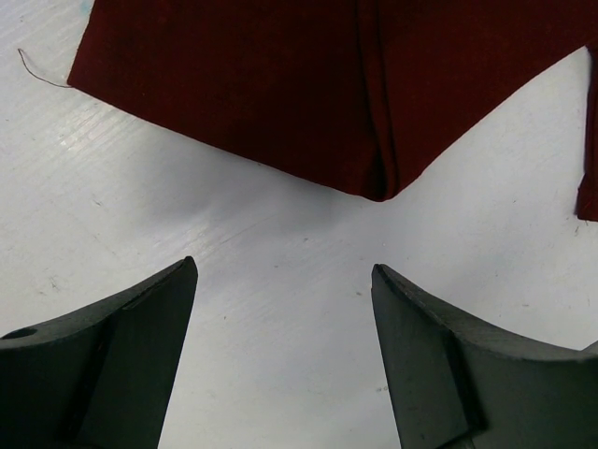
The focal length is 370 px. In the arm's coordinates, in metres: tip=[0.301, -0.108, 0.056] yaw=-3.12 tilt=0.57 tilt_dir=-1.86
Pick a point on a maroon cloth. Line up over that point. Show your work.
Maroon cloth: at (346, 94)
Spot straight below the gripper: (270, 230)
Error right in the image ~ 0.036 m
Error up in the image ~ 0.068 m
Image right, in the arm's axes = (cos(yaw), sin(yaw)) = (cos(-3.12), sin(-3.12)) = (-1.000, -0.022)
Image up, in the arm's axes = (-sin(yaw), cos(yaw)) = (0.022, -1.000)
Move = error right * image right + error up * image up = 0.036 * (-1.000, -0.022) + 0.068 * (0.022, -1.000) = (-0.035, -0.069) m
New position = tip + move = (0.301, -0.108) + (-0.035, -0.069) = (0.266, -0.177) m
Length of the move = sqrt((-0.035)**2 + (-0.069)**2) = 0.077 m
Lined up before moving (within 0.02 m)? 0.077 >= 0.02, so no
